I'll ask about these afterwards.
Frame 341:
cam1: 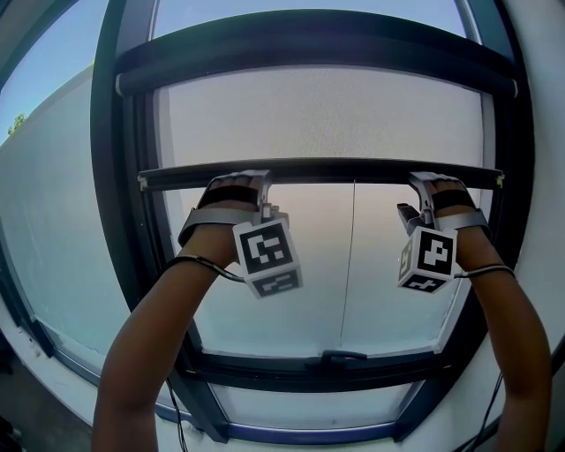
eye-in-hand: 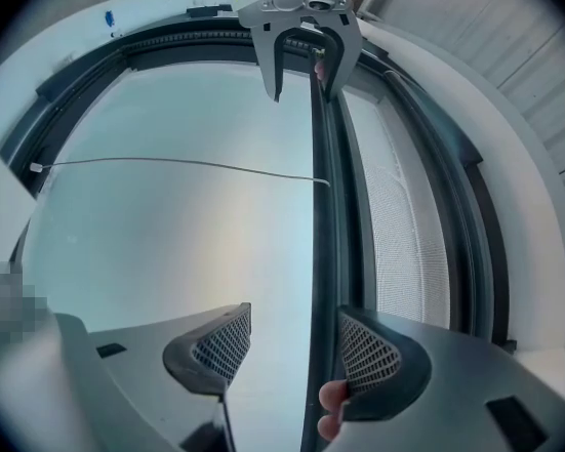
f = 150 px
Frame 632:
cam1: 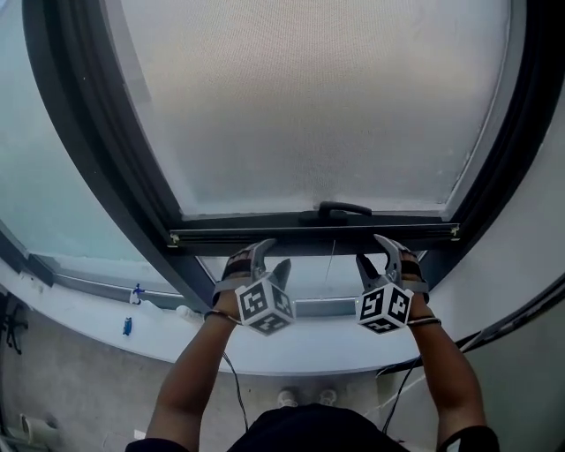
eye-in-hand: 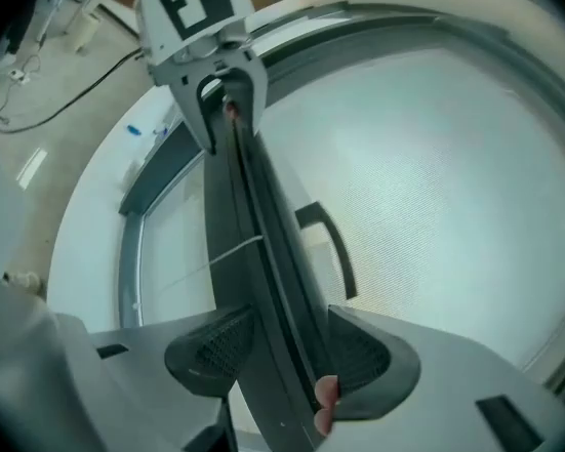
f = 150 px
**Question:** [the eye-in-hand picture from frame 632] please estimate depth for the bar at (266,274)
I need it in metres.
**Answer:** 0.144 metres

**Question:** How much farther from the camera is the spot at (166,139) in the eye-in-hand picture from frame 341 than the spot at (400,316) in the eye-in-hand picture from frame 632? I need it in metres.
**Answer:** 0.043 metres

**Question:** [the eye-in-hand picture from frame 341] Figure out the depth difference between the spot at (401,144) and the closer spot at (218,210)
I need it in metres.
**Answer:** 0.089 metres

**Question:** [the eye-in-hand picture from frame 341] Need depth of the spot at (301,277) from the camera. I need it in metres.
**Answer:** 0.167 metres

